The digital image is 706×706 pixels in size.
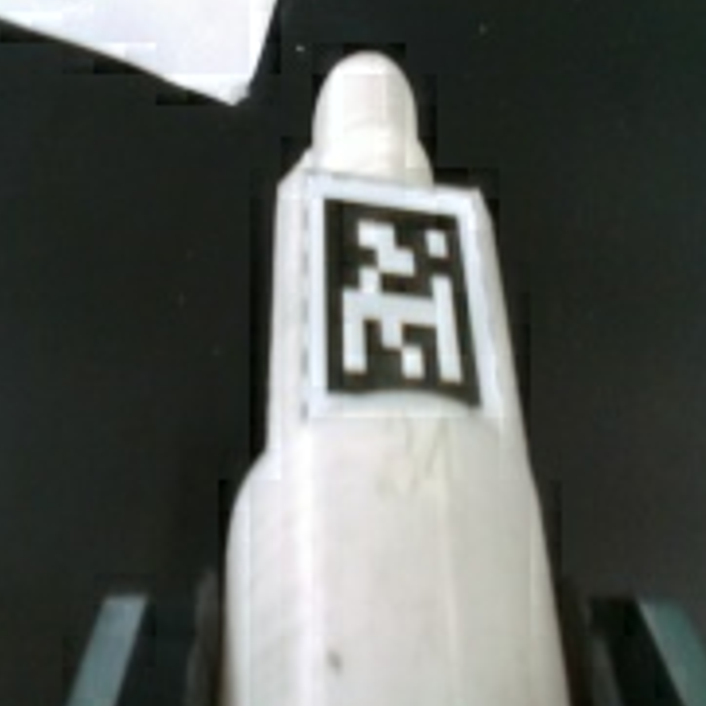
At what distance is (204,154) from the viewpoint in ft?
0.453

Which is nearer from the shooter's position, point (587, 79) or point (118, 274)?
point (118, 274)

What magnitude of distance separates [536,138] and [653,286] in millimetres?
31

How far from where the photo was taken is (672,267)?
0.427 feet

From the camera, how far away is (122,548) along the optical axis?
0.108 m

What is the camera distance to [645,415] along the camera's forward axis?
0.118 meters

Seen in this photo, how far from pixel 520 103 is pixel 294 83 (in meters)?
0.054

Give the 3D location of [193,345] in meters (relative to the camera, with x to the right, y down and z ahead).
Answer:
(-0.032, -0.001, 0.122)

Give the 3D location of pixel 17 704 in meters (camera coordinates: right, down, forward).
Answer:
(-0.054, 0.032, 0.100)

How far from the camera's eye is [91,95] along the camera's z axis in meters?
0.143

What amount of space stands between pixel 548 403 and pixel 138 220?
87 millimetres

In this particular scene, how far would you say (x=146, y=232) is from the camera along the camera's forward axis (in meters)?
0.131

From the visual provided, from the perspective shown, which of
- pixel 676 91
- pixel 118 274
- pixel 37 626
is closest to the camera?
pixel 37 626

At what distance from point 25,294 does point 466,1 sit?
0.360ft

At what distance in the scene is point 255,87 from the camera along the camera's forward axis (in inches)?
5.72

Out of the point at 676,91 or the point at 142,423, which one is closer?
the point at 142,423

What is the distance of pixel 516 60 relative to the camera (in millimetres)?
150

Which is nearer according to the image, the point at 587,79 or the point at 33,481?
the point at 33,481

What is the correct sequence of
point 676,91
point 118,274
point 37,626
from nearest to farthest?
point 37,626, point 118,274, point 676,91

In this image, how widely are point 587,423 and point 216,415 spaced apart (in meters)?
0.070

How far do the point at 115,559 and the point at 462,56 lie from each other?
0.101m

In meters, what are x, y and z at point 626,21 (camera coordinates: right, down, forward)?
(0.069, -0.047, 0.155)

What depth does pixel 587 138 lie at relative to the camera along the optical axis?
142 millimetres
